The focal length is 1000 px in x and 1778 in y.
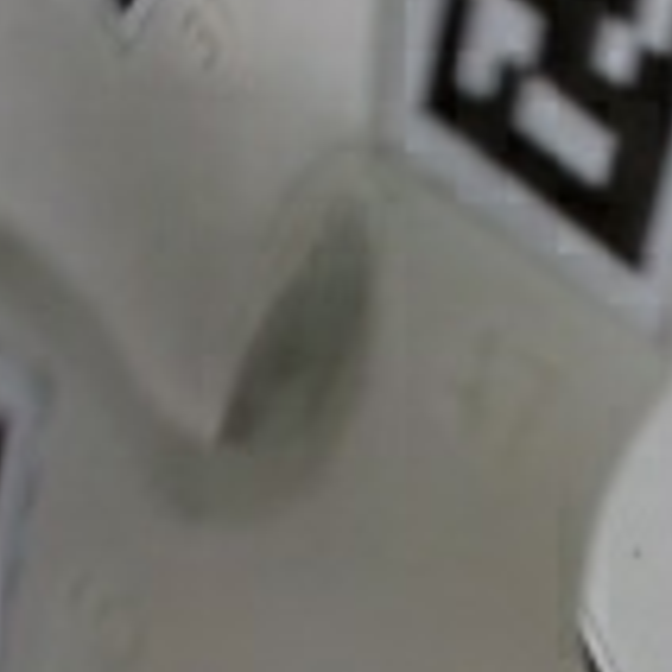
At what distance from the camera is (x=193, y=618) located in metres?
0.085

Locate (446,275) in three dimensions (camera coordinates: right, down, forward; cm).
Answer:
(0.9, -0.3, 8.0)

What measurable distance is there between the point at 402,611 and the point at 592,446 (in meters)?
0.018

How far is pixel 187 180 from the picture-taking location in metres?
0.191

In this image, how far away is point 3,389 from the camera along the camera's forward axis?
0.275ft

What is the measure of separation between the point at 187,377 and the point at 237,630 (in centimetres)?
11.3

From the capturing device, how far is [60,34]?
0.618ft

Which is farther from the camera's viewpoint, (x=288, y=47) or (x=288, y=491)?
(x=288, y=47)

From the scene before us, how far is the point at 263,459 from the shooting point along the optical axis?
8.6 centimetres

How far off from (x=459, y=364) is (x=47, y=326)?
0.109ft

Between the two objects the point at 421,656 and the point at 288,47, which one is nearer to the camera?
the point at 421,656

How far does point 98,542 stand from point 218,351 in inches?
4.35

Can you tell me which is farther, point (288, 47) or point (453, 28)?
point (288, 47)

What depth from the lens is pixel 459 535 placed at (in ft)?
0.272

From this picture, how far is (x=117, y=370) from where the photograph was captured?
8.8 cm

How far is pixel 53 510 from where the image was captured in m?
0.085

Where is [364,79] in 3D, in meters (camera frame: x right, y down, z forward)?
(0.005, -0.027, 0.188)

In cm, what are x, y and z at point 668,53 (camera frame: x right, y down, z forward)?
(2.6, -1.3, 7.7)

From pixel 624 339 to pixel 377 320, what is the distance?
0.020 metres

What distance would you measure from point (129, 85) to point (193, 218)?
17 mm

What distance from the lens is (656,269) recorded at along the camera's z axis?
0.079 m
